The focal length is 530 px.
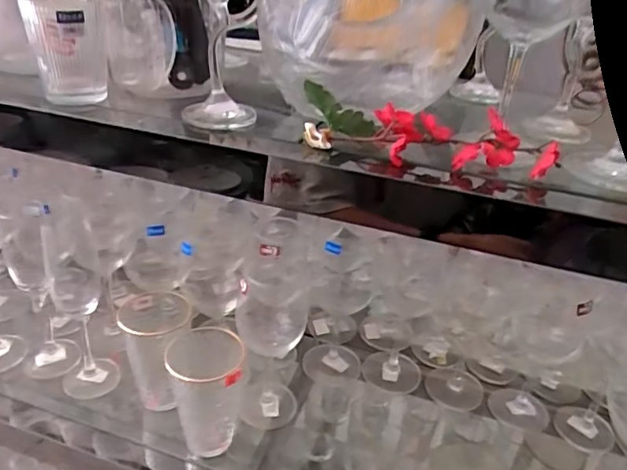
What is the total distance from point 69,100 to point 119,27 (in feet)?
0.518

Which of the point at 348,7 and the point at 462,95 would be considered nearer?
the point at 348,7

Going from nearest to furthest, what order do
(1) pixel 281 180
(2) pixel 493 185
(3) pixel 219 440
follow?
(2) pixel 493 185
(3) pixel 219 440
(1) pixel 281 180

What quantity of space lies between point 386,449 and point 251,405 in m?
0.419

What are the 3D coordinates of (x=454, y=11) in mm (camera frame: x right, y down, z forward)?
(139, -221, 524)

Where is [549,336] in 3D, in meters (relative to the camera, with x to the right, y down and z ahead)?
(0.292, 0.126, 0.658)

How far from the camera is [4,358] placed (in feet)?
2.244

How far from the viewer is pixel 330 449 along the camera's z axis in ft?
3.281

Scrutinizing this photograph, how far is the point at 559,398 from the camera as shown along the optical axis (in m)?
0.730

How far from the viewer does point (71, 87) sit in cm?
54.0

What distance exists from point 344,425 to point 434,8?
2.679ft

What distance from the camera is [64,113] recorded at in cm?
52.5

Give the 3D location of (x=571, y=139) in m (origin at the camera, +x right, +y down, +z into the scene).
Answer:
(0.273, -0.101, 0.562)

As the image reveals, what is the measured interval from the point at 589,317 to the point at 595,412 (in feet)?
0.400

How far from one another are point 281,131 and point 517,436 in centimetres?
64.6

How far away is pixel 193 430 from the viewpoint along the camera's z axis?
576mm

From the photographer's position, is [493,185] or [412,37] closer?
[493,185]

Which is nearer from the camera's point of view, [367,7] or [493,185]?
[493,185]

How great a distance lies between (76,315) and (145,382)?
112 millimetres

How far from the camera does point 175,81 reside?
1.869 feet

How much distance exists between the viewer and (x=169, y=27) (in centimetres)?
56.0

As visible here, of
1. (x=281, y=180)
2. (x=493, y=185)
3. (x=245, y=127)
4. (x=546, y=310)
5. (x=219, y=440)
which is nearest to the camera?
(x=493, y=185)

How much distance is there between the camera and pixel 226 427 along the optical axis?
1.896ft
